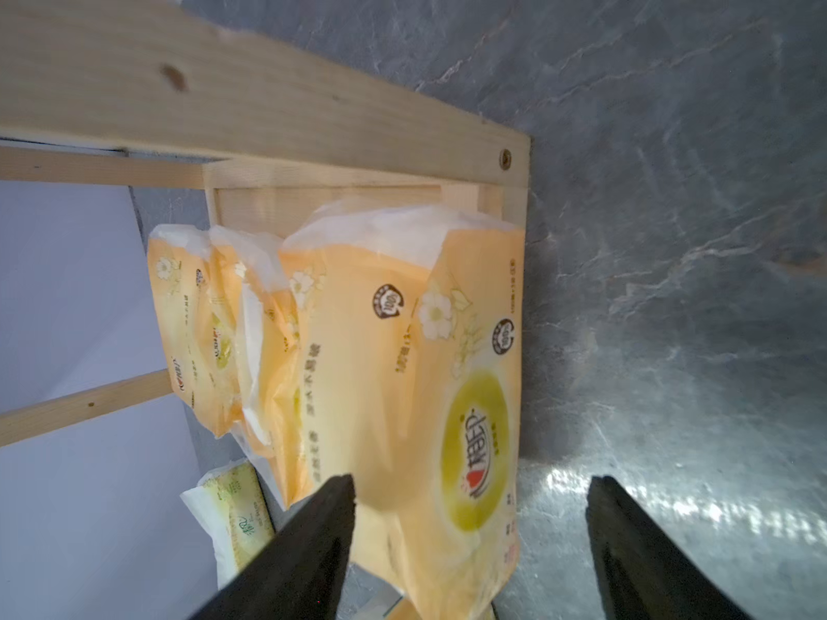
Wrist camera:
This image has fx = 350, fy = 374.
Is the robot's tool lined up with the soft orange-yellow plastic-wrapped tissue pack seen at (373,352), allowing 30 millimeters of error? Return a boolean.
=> False
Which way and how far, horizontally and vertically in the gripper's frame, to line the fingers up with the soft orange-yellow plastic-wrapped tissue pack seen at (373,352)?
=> 27 millimeters left, 31 millimeters up
